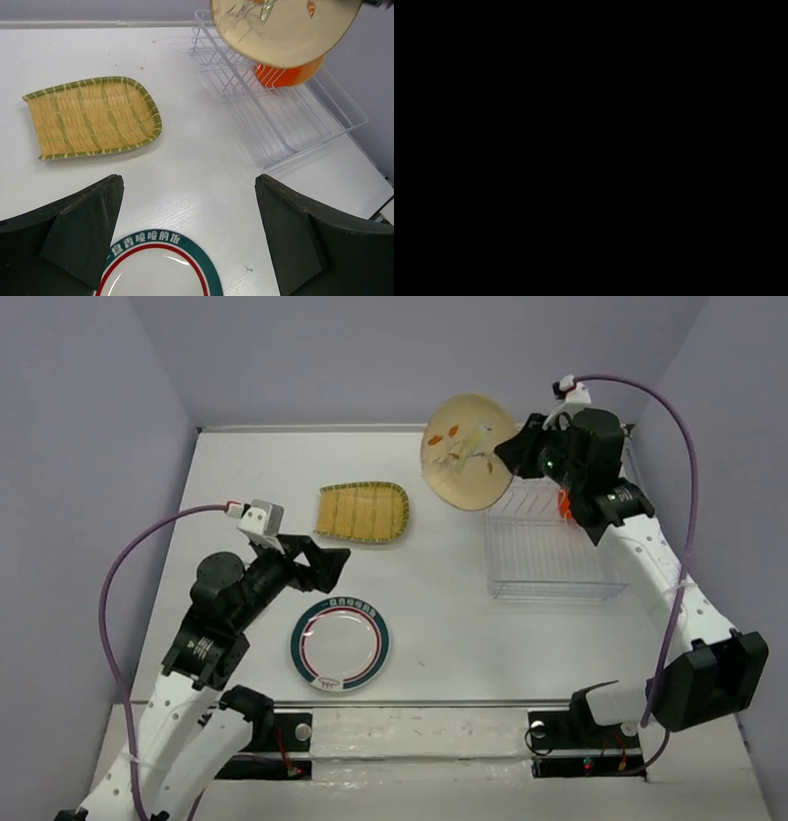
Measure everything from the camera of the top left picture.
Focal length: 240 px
Question: Please work out how wide the yellow-green ribbed fan-shaped plate @ (93, 118) is.
A) 8.1 inches B) 4.1 inches
Answer: A

Question: Camera distance of the orange plate @ (280, 74)?
A) 25.3 inches B) 7.5 inches C) 13.8 inches
Answer: A

